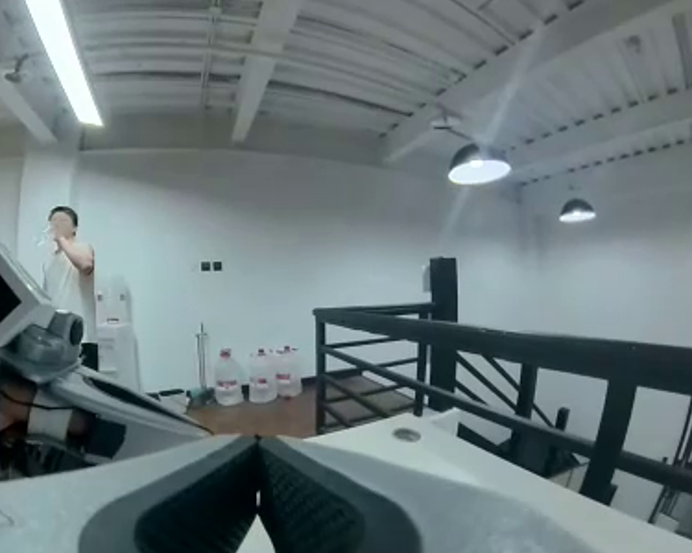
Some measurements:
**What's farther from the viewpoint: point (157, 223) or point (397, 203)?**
point (397, 203)

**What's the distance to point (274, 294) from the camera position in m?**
approximately 2.81 meters

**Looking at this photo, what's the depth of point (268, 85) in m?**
approximately 2.30 meters

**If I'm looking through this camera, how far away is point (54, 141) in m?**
approximately 1.55 meters

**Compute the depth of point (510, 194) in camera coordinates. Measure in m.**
approximately 5.15 meters

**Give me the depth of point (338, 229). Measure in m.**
approximately 3.23 meters

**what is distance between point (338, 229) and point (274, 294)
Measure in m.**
approximately 1.06 meters

